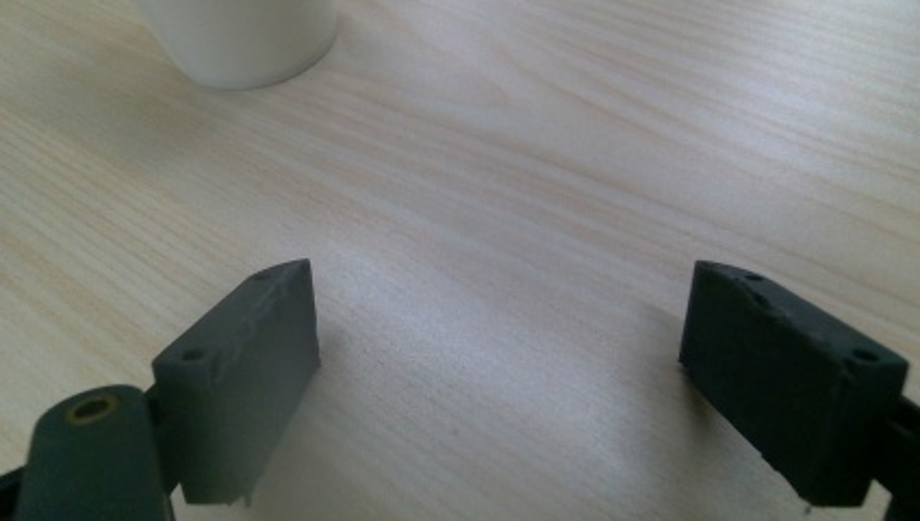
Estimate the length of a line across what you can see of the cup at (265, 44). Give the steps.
Actual size ~ 4.8 cm
Edge pixels: (161, 44), (330, 44)
Size in the image = 330 - 161 = 169 px
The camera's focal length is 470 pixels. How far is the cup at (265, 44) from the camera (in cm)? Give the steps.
Depth = focal length * actual size / size in the image = 470 * 4.8 / 169 = 13.3 cm
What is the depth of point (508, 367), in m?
0.103
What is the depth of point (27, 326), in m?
0.107
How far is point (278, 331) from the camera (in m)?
0.075
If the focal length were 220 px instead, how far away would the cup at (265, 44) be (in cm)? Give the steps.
Depth = focal length * actual size / size in the image = 220 * 4.8 / 169 = 6.2 cm
